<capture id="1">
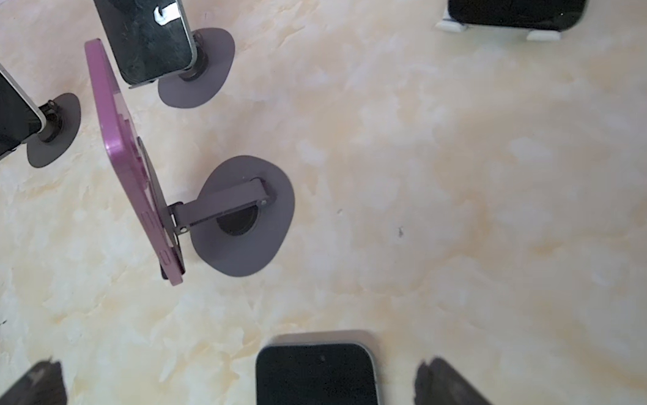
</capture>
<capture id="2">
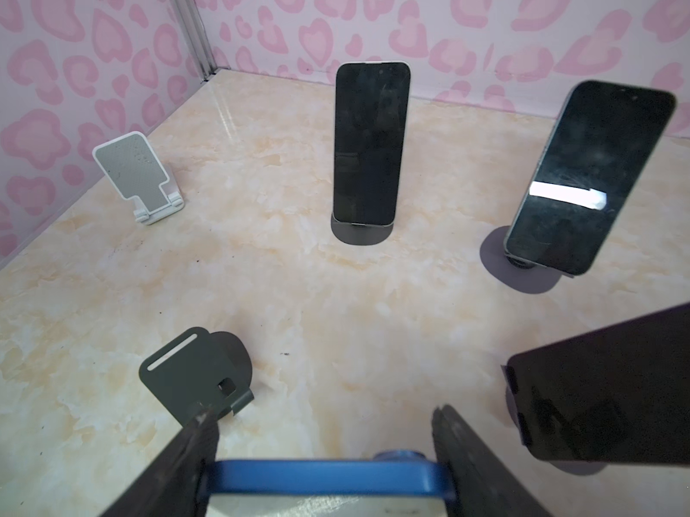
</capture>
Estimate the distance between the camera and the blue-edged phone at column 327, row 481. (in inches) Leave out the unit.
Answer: 2.8
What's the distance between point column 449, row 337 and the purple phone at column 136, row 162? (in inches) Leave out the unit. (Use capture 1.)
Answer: 7.2
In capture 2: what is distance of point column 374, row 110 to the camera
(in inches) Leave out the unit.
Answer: 11.0
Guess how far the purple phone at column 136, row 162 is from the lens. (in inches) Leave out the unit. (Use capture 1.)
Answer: 6.2
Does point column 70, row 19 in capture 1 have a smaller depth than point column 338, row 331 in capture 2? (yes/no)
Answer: No
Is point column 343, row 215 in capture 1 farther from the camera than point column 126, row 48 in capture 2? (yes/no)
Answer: No
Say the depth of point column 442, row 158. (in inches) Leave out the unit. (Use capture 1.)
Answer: 10.7
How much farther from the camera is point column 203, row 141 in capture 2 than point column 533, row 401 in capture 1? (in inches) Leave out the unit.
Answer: 10.7
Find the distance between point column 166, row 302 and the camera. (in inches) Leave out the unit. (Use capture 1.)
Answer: 11.7
